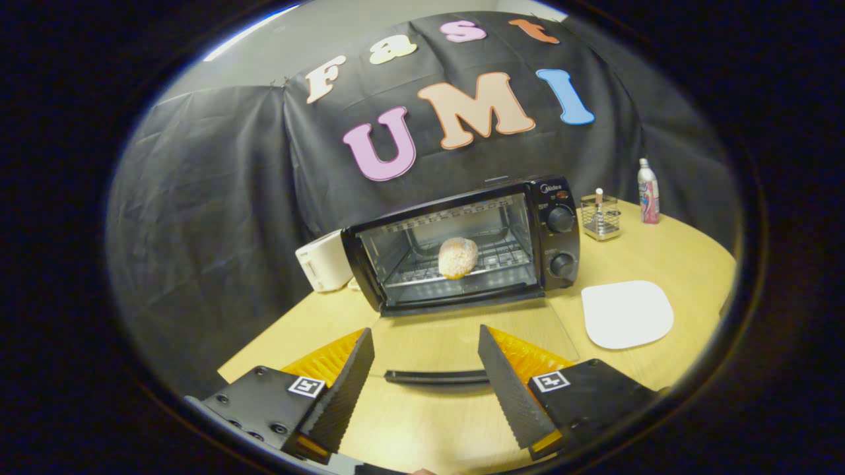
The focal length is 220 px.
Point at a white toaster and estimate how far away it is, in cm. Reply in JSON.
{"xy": [323, 262], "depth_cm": 55.5}
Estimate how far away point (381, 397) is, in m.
0.190
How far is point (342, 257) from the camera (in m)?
0.606
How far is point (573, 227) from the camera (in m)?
0.238
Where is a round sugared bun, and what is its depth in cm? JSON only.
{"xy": [457, 256], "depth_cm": 29.4}
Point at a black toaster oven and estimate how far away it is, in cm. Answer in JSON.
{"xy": [558, 231], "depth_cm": 23.9}
